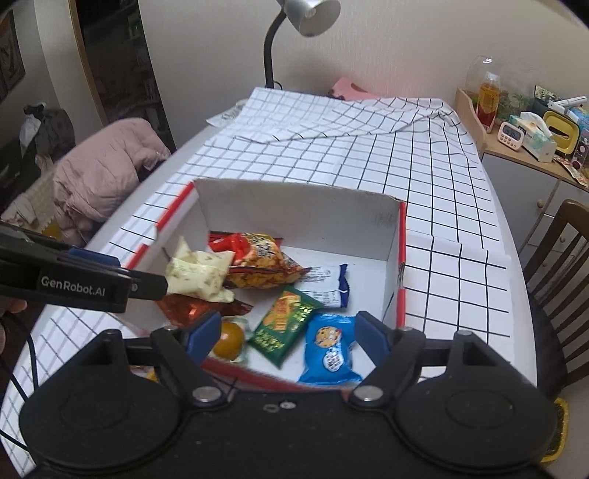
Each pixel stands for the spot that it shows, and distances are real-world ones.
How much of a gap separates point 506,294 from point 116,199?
1.135 meters

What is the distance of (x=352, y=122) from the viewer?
26.92 inches

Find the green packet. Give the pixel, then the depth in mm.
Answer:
(284, 324), 299 mm

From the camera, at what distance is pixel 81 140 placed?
1509mm

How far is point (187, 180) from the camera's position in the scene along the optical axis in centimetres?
56.0

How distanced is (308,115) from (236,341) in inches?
26.37

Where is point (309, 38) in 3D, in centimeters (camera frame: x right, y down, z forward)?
(6.7, -74.1, 74.8)

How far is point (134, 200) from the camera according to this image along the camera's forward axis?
538 millimetres

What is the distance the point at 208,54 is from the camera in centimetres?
86.8

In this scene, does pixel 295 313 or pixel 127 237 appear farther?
pixel 127 237

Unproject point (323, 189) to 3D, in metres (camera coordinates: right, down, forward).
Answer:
(0.040, -0.072, 0.318)

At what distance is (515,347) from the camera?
25.3cm

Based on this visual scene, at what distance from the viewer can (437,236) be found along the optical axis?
394 millimetres

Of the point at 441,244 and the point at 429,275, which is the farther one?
the point at 441,244

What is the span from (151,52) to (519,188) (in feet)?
4.955

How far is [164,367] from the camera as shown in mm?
72

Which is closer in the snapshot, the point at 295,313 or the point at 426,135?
the point at 295,313

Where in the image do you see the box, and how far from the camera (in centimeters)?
(295, 206), 34.8 centimeters

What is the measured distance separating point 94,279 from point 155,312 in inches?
8.56
